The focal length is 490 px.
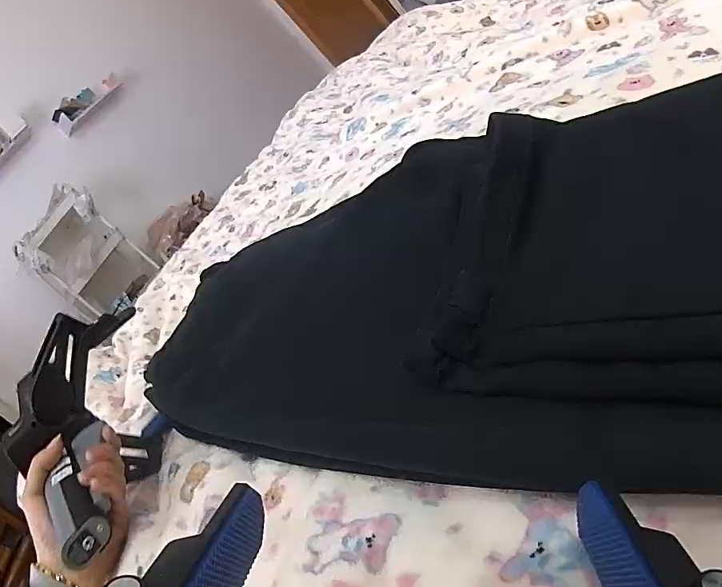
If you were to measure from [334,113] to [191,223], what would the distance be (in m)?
1.584

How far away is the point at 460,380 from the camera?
0.616 feet

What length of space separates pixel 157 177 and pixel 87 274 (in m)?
0.750

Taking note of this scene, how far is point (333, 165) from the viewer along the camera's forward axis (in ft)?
2.190

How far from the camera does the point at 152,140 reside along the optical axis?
251.0 centimetres

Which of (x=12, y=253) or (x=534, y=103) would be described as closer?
(x=534, y=103)

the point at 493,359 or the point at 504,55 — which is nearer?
the point at 493,359

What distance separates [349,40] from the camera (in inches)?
121.76

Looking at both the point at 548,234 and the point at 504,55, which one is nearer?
the point at 548,234

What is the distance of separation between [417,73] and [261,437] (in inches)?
25.27

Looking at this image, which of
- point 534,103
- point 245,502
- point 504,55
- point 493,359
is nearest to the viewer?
point 245,502

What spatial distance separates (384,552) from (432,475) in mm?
34

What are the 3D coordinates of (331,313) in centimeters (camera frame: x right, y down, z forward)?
(-1.7, 1.1, 29.1)

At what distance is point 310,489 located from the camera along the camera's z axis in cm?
22.2

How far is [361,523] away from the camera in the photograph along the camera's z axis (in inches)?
7.16

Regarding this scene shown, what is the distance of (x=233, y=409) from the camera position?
0.306m

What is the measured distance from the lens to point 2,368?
184.4 centimetres

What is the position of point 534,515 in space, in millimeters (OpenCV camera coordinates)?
(53, 69, 135)

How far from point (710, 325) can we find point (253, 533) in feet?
0.448

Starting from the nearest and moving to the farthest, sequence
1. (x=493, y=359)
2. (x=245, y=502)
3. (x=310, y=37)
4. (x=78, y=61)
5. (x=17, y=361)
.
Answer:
(x=245, y=502)
(x=493, y=359)
(x=17, y=361)
(x=78, y=61)
(x=310, y=37)

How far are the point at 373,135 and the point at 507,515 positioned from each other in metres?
0.555

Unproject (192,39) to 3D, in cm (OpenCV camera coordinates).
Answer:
(-110.3, -162.9, 272.0)

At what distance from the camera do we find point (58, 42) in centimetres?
217.3
